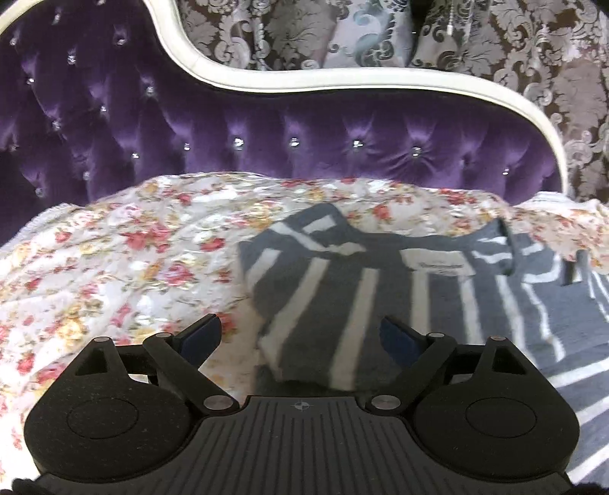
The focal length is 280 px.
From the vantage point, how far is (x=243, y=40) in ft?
1.186

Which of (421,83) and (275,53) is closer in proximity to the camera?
(421,83)

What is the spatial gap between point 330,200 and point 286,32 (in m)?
0.311

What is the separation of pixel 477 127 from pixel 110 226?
0.542 m

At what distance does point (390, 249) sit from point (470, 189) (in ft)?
0.874

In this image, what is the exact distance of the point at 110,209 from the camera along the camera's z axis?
32.3cm

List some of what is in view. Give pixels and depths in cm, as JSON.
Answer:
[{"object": "flowered bedspread", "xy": [114, 259], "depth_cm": 22.8}, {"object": "purple tufted headboard", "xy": [267, 130], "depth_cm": 40.7}]

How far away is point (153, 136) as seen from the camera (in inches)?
15.56

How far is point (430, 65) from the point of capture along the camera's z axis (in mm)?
342

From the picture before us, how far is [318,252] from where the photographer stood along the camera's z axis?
244 mm

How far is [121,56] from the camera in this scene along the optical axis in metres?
0.317

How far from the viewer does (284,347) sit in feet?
0.526

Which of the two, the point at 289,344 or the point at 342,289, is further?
the point at 342,289

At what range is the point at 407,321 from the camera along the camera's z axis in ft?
0.586

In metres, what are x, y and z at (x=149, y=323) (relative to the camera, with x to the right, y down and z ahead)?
(-0.108, 0.048, 0.177)

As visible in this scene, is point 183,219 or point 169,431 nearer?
point 169,431

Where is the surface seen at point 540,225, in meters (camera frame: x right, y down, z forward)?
(0.375, -0.046, 0.327)

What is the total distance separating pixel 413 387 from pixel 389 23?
1.504 feet
